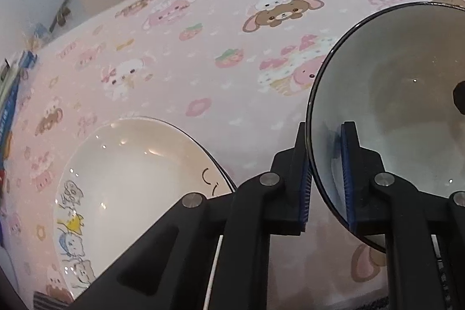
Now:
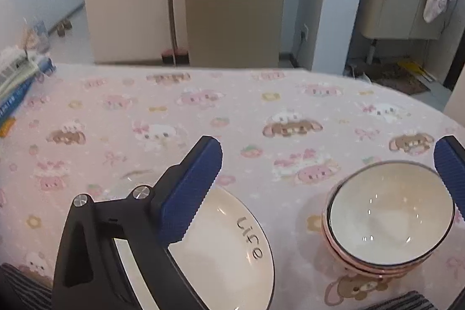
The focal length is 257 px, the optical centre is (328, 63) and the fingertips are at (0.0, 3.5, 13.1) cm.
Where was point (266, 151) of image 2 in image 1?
[248, 52]
